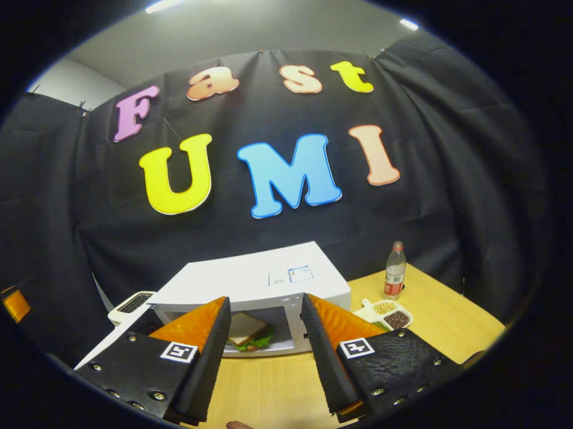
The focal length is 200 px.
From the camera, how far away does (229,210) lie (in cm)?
64.3

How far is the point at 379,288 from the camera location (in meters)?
0.568

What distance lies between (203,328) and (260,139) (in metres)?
0.685

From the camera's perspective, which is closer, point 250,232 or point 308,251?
point 308,251

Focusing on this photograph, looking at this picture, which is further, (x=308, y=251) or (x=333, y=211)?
(x=333, y=211)

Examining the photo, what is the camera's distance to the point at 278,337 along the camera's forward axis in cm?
39.2

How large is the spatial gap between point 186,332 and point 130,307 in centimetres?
53.3

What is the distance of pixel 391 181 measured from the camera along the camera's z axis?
710 millimetres

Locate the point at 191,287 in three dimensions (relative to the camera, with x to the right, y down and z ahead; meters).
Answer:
(-0.208, 0.188, 0.361)

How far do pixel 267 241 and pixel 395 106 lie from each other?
0.944m

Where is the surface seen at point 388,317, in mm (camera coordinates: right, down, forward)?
(297, 317, 400)

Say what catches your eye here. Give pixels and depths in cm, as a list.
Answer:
- sandwich (249,331): 40.1 cm
- microwave (254,280): 37.8 cm

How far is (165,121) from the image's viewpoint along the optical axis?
552 mm

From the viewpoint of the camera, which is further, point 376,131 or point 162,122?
point 376,131

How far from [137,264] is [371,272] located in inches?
38.26

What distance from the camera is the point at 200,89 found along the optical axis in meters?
0.563

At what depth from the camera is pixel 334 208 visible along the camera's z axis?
0.697 metres

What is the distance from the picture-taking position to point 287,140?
66.5cm
